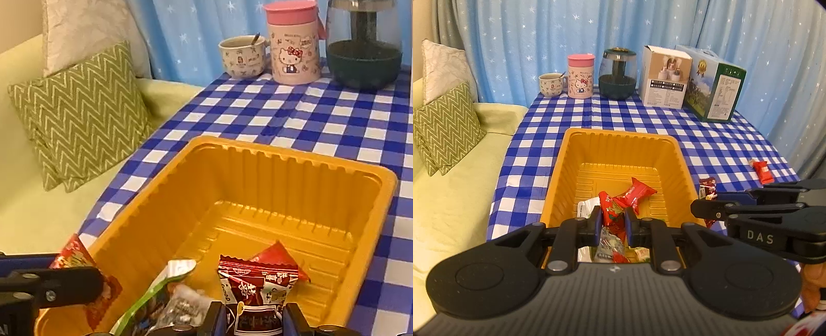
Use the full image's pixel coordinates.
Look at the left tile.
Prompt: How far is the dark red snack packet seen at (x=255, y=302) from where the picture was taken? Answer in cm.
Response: 13

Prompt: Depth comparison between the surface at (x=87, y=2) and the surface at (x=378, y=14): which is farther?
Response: surface at (x=87, y=2)

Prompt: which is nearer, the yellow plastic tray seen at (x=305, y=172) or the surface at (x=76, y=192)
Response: yellow plastic tray seen at (x=305, y=172)

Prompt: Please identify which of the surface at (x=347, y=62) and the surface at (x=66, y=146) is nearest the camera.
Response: surface at (x=347, y=62)

